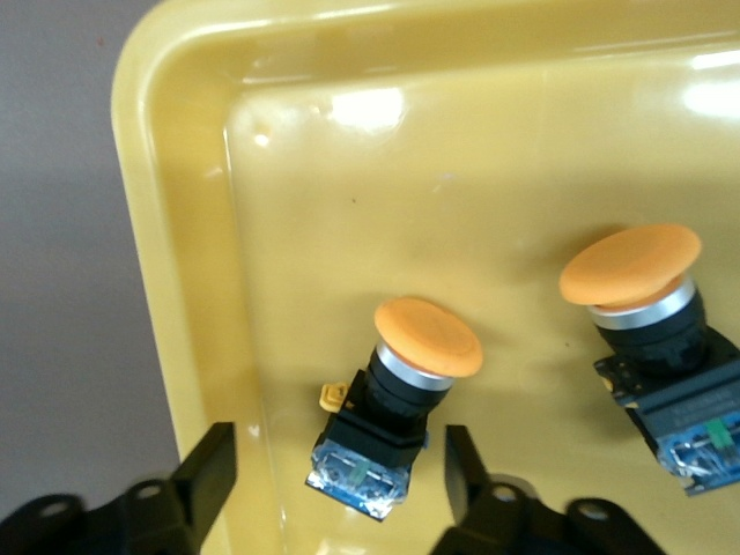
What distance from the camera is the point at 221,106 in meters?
0.156

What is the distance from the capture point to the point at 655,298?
125 mm

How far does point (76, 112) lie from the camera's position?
175 millimetres

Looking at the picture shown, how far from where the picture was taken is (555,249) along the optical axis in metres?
0.156

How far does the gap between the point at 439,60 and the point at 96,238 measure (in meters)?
0.156

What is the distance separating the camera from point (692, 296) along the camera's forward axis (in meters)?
0.126

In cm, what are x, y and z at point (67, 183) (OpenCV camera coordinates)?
(-12.7, -4.0, 18.4)

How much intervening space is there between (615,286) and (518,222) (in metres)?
0.040

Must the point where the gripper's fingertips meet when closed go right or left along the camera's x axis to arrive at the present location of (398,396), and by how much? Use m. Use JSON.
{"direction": "right", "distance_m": 0.019}

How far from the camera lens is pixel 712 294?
151mm

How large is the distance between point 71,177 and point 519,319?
0.619 ft

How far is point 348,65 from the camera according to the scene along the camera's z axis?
0.472ft

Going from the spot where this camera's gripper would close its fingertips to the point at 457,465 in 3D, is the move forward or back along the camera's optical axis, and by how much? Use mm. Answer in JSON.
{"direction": "back", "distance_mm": 37}

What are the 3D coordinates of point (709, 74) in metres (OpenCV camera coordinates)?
(0.101, -0.062, 0.133)

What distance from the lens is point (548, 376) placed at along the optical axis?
0.169m

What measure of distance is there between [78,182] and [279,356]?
0.110 metres

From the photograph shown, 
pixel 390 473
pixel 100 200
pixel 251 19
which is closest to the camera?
pixel 251 19

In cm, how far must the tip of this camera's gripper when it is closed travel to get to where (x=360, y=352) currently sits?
3.5

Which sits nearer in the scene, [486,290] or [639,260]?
[639,260]

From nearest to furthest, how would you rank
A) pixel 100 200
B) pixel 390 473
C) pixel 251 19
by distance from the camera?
pixel 251 19 < pixel 390 473 < pixel 100 200

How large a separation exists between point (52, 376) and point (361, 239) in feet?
0.555

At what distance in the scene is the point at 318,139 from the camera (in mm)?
160

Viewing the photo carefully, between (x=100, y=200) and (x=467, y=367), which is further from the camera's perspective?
(x=100, y=200)

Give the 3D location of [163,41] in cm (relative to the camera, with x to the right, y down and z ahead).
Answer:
(-6.2, -7.0, 13.1)

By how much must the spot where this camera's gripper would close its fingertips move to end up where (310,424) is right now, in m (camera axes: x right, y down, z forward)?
(-0.016, 0.003, 0.030)

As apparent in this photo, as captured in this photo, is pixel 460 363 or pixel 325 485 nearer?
pixel 460 363

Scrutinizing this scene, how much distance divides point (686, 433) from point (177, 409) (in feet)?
0.566
